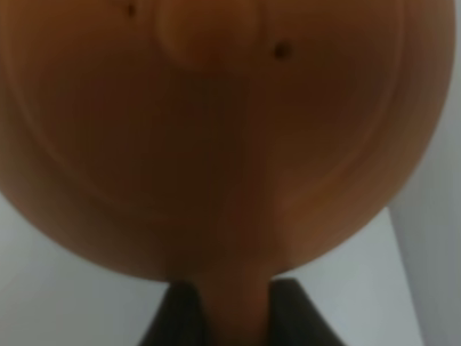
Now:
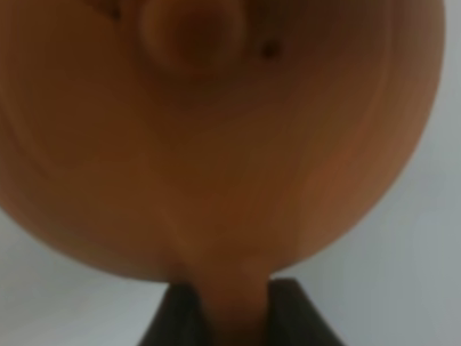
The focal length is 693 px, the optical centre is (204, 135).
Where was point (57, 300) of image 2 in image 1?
hidden
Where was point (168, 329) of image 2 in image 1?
on the gripper
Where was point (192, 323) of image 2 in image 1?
on the gripper
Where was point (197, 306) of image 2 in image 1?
on the gripper
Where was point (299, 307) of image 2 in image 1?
on the gripper
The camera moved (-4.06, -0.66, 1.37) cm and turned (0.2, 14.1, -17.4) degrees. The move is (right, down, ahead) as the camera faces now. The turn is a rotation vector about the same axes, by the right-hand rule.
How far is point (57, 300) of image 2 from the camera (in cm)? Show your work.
Same point in image 1: hidden, so can't triangulate
Depth ≈ 22.8 cm
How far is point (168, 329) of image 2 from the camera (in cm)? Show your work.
Same point in image 1: it moves with the camera, so can't triangulate
Depth ≈ 9.8 cm
